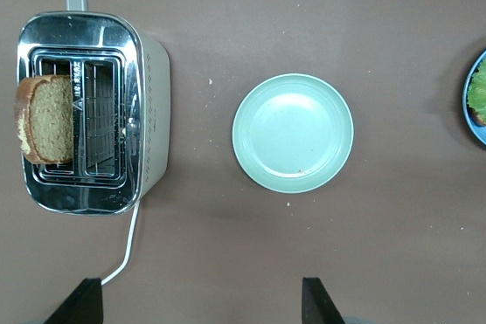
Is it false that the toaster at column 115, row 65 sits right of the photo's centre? Yes.
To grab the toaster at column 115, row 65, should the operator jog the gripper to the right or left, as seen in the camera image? Left.
